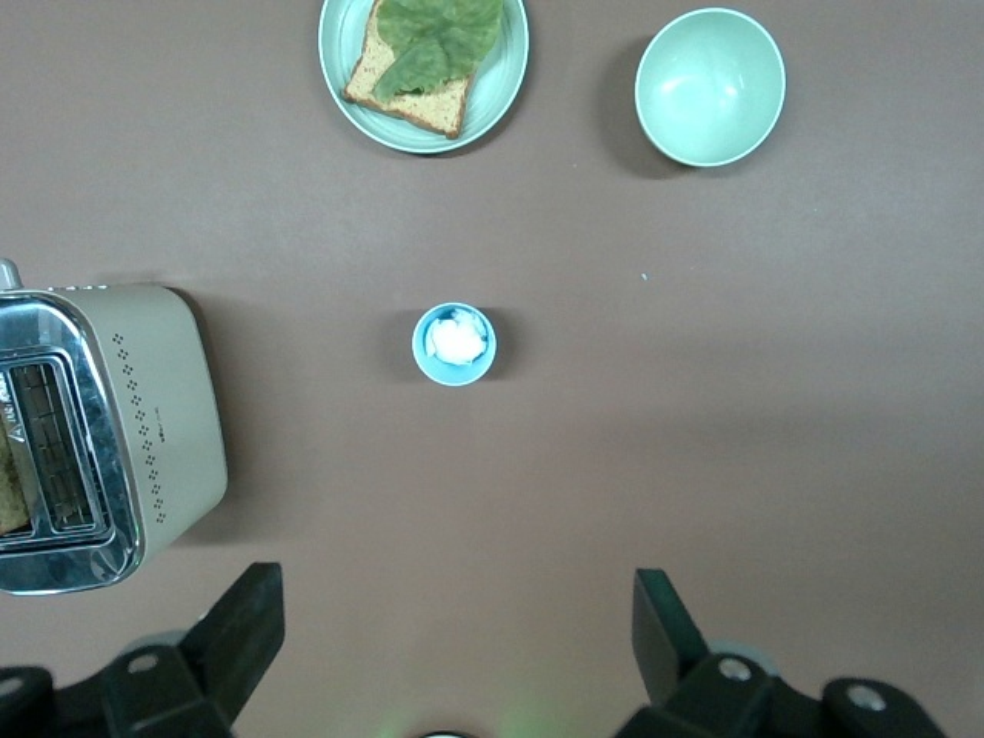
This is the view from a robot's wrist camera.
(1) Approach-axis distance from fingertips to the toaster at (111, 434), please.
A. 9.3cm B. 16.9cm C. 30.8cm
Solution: C
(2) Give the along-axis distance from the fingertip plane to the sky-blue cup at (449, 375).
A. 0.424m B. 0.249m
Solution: A
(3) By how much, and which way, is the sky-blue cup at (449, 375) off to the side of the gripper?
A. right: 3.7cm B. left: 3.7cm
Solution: B
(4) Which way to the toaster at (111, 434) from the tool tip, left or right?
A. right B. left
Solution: B
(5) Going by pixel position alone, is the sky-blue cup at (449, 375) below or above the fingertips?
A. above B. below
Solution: A
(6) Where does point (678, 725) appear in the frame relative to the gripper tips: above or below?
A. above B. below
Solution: B
